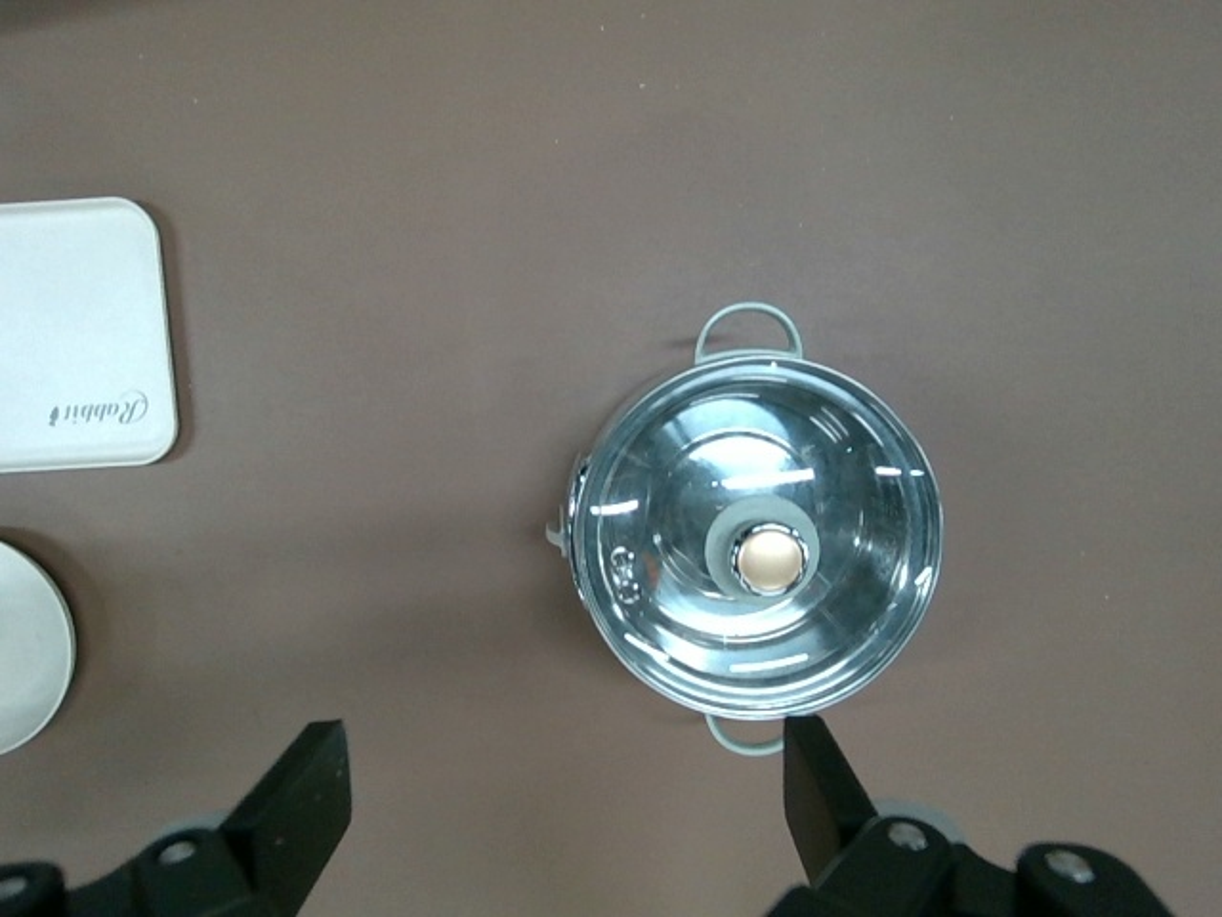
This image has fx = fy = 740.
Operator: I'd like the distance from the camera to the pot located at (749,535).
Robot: Roughly 43.6cm.
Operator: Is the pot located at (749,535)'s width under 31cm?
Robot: Yes.
